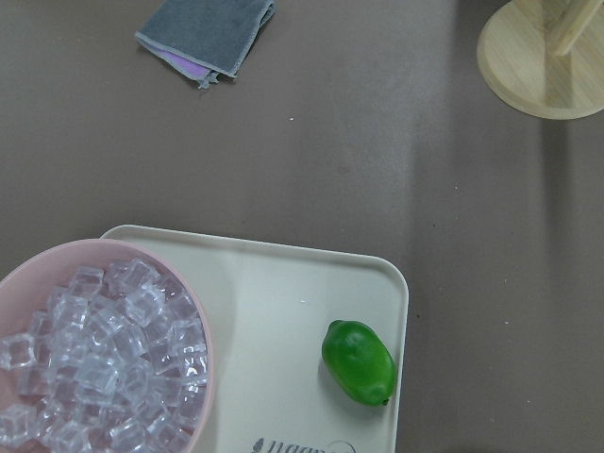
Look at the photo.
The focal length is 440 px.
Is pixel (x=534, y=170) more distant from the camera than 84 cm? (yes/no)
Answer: no
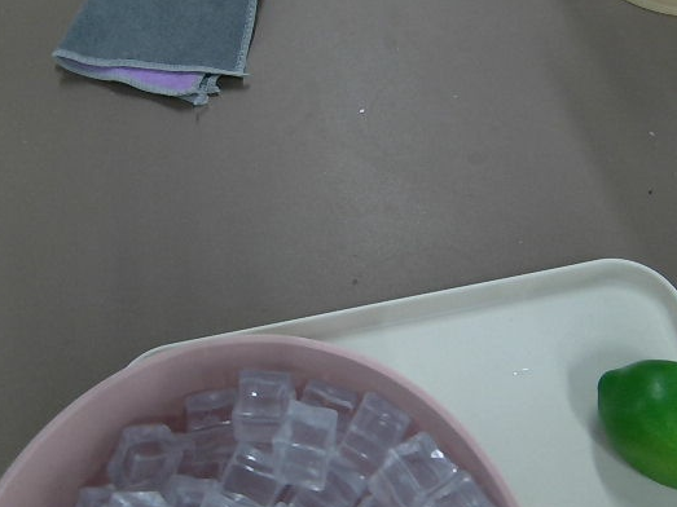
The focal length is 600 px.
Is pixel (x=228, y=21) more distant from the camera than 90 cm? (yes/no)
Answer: no
